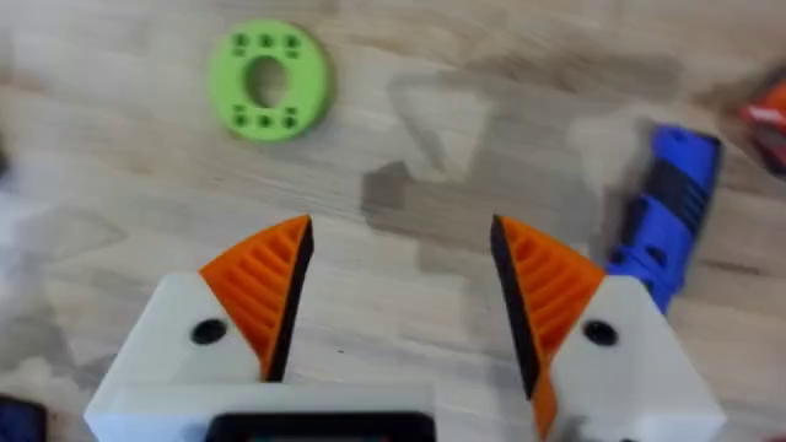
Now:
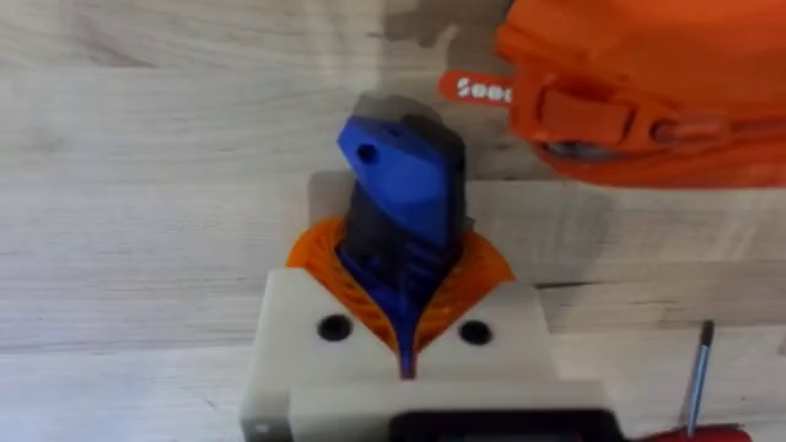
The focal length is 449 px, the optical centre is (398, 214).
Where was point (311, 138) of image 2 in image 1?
[624, 138]
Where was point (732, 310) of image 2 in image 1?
out of view
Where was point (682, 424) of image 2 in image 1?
out of view
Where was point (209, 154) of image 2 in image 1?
[569, 135]
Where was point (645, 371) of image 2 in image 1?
out of view
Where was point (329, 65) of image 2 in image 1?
[647, 103]
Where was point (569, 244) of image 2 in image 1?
[753, 240]
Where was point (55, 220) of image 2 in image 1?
[472, 154]
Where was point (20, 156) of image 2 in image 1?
[477, 116]
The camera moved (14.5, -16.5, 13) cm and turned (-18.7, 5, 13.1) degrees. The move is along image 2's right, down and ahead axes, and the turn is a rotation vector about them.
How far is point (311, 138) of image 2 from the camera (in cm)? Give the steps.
Same point in image 1: (624, 138)
Lens distortion: small
Corrected for the turn = (624, 138) rotated by (18.7, -5, -13.1) degrees = (561, -73)
Disparity in x = 561 - 311 = 250 px
Pixels from centre = 561 - 398 = 163 px
Depth = (focal length * move right - pixels from centre * move ahead) / disparity = (449 * 14.5 - 163 * 13) / 250 = (6510.5 - 2119) / 250 = 4391.5 / 250 = 17.6 cm
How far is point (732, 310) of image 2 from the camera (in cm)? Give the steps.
Same point in image 1: out of view, so can't triangulate
Estimated depth ~ 24.5 cm
